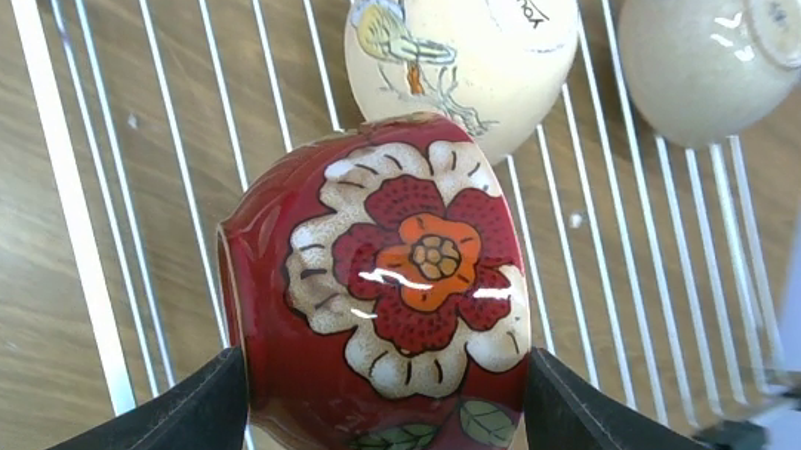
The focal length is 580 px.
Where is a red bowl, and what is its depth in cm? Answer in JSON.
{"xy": [375, 296], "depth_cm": 13.2}
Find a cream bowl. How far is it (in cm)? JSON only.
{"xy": [718, 27], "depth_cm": 30.8}
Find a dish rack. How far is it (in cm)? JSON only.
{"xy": [641, 231], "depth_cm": 41.0}
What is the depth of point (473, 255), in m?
0.14
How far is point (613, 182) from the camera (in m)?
0.40
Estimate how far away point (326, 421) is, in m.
0.14
